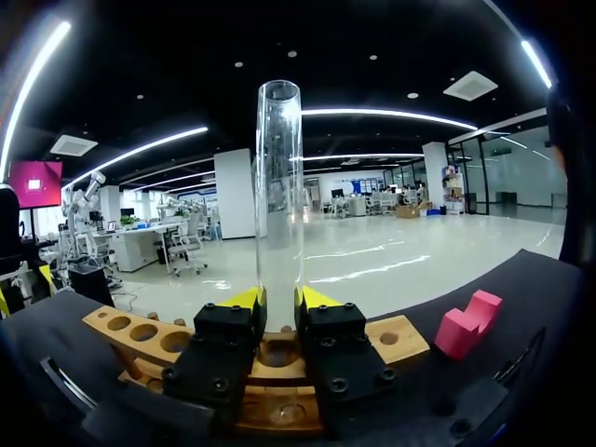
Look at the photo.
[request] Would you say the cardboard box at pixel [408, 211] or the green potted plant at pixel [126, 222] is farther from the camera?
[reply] the cardboard box
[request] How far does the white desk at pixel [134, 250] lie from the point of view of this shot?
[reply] 107.8 inches
